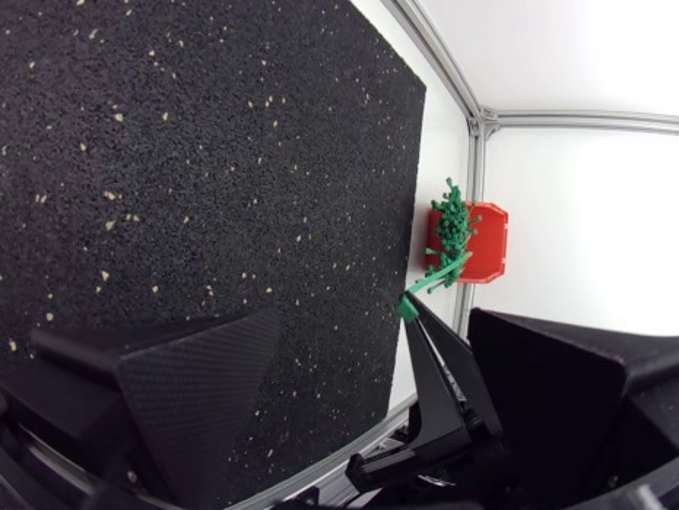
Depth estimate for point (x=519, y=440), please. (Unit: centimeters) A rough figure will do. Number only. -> 8
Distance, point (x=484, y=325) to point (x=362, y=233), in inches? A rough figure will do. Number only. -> 12
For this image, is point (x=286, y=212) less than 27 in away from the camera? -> yes
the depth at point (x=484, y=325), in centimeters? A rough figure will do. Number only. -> 10
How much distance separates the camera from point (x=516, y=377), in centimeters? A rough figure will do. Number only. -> 8
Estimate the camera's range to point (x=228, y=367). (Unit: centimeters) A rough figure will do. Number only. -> 9
